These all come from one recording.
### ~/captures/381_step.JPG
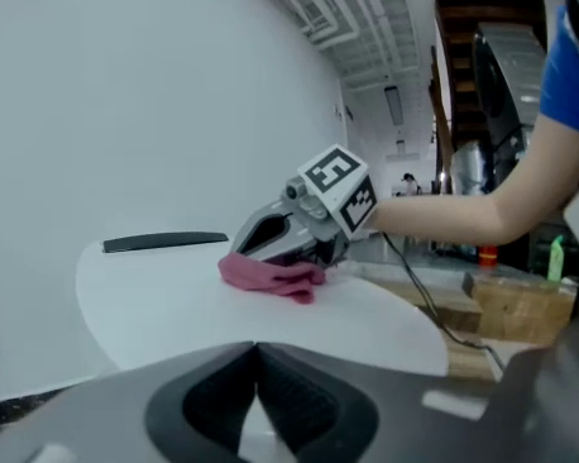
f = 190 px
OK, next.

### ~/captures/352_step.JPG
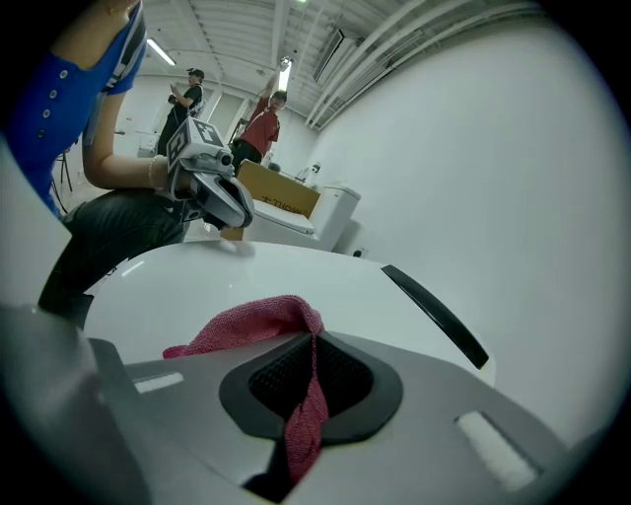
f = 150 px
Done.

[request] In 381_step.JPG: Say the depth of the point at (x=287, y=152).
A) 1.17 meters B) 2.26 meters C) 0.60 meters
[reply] A
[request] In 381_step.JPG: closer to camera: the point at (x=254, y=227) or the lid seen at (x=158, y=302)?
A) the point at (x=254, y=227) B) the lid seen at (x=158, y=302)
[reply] B
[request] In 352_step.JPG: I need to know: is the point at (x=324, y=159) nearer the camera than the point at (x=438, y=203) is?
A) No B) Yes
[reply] A
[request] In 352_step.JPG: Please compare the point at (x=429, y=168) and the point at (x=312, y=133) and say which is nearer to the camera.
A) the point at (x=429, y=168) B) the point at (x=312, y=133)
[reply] A
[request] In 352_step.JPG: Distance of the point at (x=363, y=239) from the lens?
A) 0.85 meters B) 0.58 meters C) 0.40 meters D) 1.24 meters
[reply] A
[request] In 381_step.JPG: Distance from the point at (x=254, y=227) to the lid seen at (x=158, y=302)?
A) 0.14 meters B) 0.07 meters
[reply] A
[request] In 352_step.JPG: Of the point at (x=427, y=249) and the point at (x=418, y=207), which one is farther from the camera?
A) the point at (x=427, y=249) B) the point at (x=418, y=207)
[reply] B
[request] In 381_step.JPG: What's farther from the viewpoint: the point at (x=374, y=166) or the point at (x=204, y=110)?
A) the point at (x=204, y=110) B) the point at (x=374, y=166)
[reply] B
